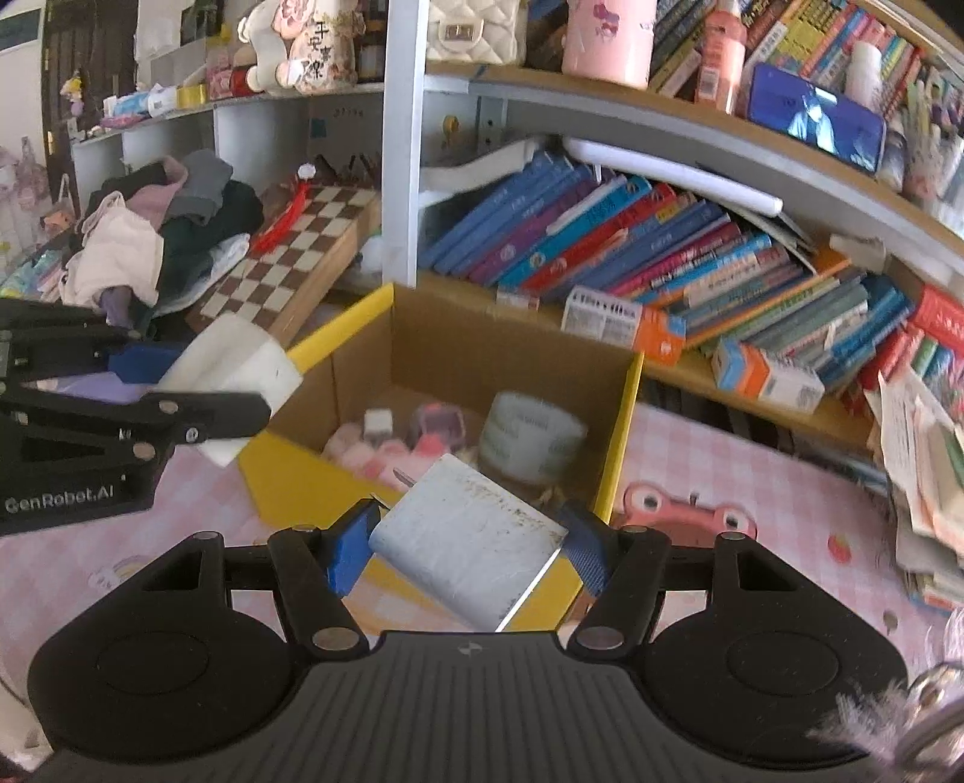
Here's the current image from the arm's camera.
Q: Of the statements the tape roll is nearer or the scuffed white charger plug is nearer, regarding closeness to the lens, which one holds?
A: the scuffed white charger plug is nearer
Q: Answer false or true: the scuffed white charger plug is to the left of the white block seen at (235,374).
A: false
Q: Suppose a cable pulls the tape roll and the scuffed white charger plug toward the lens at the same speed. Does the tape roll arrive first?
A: no
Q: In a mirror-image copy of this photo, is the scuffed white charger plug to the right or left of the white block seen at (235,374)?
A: left
